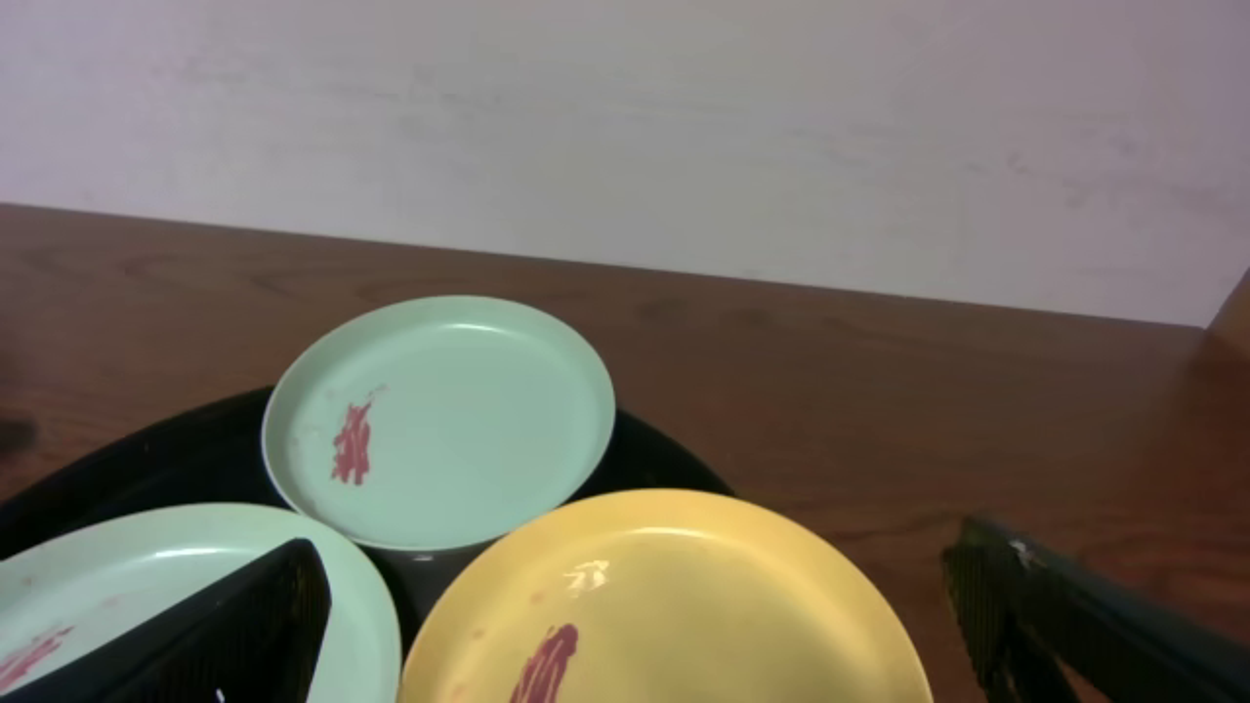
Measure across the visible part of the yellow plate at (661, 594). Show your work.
True span ≈ 17.6 cm
Edge pixels: (444, 596), (881, 596)
Span in pixels = 881 - 444 = 437 px
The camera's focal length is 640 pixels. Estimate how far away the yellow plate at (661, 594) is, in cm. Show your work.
Depth = focal length * true span / span in pixels = 640 * 17.6 / 437 = 25.8 cm
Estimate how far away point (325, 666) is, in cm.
23.9
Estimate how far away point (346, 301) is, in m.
0.509
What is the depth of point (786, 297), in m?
0.592
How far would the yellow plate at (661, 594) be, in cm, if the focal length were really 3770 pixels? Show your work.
Depth = focal length * true span / span in pixels = 3770 * 17.6 / 437 = 151.8 cm
